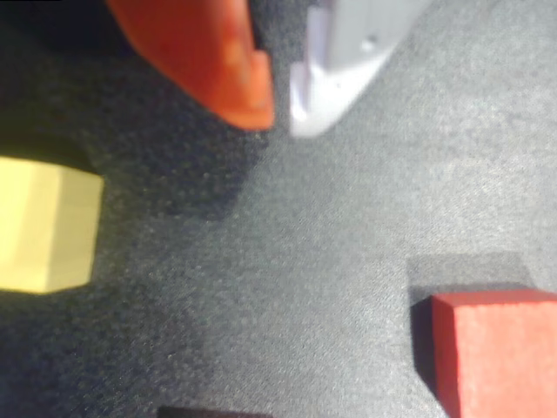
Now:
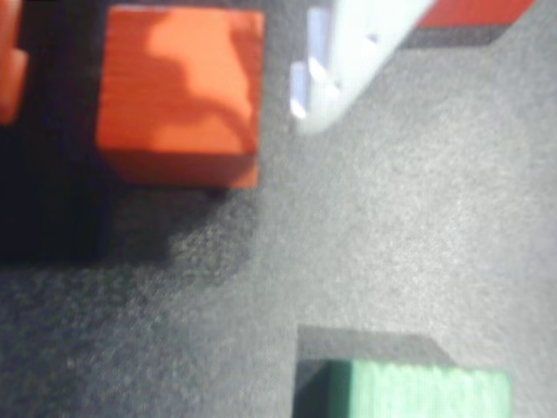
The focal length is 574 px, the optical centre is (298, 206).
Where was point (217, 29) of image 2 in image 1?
out of view
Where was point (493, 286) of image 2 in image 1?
out of view
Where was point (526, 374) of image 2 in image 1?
out of view
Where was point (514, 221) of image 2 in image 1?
out of view
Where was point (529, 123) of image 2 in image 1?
out of view
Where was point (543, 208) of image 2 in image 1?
out of view
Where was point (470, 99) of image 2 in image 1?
out of view
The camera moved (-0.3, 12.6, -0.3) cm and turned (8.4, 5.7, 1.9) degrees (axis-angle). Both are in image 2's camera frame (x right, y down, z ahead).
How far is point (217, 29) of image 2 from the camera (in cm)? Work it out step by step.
In image 1: out of view, so can't triangulate
Depth ≈ 11.5 cm
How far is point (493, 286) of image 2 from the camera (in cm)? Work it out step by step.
In image 1: out of view, so can't triangulate
Depth ≈ 13.9 cm
